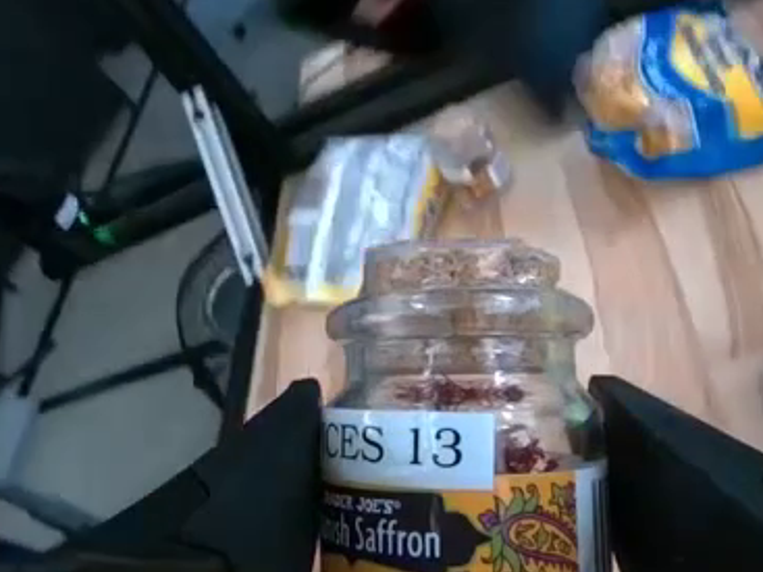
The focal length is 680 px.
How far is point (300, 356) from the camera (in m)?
0.448
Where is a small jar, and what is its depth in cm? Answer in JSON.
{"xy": [466, 566], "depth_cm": 8.0}
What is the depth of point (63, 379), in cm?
221.8
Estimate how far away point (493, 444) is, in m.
0.082
